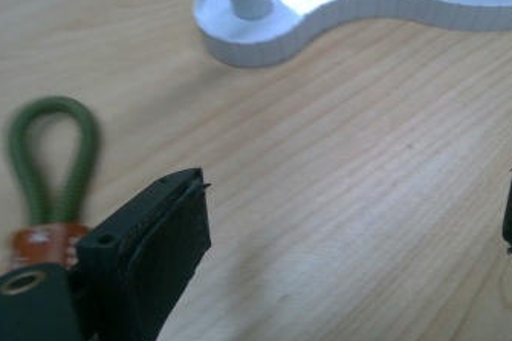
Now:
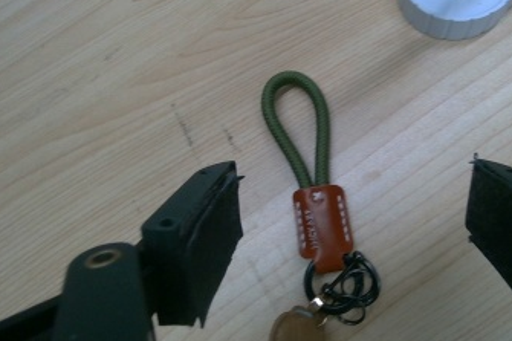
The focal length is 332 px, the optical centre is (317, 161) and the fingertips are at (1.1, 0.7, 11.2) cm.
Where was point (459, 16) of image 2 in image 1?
[245, 38]
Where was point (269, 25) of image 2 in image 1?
[58, 54]
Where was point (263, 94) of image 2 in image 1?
[16, 120]
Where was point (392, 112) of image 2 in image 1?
[174, 140]
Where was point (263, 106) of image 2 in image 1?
[11, 134]
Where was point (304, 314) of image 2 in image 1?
out of view
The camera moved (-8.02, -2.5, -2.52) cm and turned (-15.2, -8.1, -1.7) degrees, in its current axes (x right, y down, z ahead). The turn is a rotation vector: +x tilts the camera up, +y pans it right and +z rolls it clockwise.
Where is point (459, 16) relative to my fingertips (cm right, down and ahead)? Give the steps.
In image 1: (245, 38)
Lens distortion: small
Without the rotation = (245, 38) rotated by (15.2, 8.1, 1.7) degrees = (292, -74)
Shift in x = 292 − 459 = -167 px
Pixels from centre = 292 − 317 = -25 px
Depth = (focal length × move right − pixels from centre × move ahead) ÷ shift = (332 × (-8.02) − (-25) × (-2.52)) ÷ (-167) = (-2662.64 − 63) ÷ (-167) = -2725.64 ÷ (-167) = 16.3 cm
Right of the camera = (x − centre x) × depth ÷ focal length = (459 − 317) × 16.3 ÷ 332 = 7.0 cm
Down from the camera = (y − centre y) × depth ÷ focal length = (16 − 161) × 16.3 ÷ 332 = -7.1 cm
From the fingertips = (right, down, depth) − fingertips = (7.0, -7.1, 16.3) − (1.1, 0.7, 11.2) = (5.9, -7.8, 5.1) cm
Between the fingers? no
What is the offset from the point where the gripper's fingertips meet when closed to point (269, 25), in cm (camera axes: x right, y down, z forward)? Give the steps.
In image 1: (58, 54)
Lens distortion: small
Without the rotation = (58, 54) rotated by (15.2, 8.1, 1.7) degrees = (104, -46)
Shift in x = 104 − 269 = -165 px
Pixels from centre = 104 − 317 = -213 px
Depth = (focal length × move right − pixels from centre × move ahead) ÷ shift = (332 × (-8.02) − (-213) × (-2.52)) ÷ (-165) = (-2662.64 − 536.76) ÷ (-165) = -3199.4 ÷ (-165) = 19.4 cm
Right of the camera = (x − centre x) × depth ÷ focal length = (269 − 317) × 19.4 ÷ 332 = -2.8 cm
Down from the camera = (y − centre y) × depth ÷ focal length = (25 − 161) × 19.4 ÷ 332 = -7.9 cm
From the fingertips = (right, down, depth) − fingertips = (-2.8, -7.9, 19.4) − (1.1, 0.7, 11.2) = (-3.9, -8.6, 8.2) cm
Between the fingers? no
